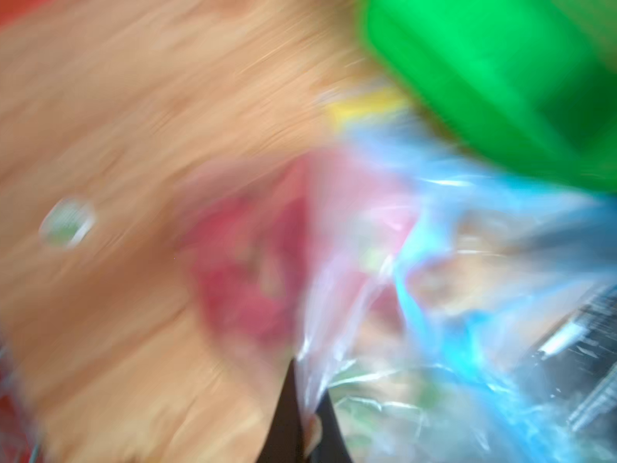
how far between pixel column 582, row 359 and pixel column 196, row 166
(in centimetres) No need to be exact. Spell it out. Fifty centimetres.
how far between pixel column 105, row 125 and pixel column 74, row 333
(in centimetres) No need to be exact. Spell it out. Twenty-three centimetres.
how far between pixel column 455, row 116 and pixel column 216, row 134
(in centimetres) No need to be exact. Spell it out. Twenty-nine centimetres.
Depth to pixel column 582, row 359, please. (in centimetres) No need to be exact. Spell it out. Thirty-one centimetres.
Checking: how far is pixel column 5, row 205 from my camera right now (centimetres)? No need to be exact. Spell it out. Thirty centimetres.
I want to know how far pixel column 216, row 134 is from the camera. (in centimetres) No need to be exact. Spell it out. Thirty-one centimetres.
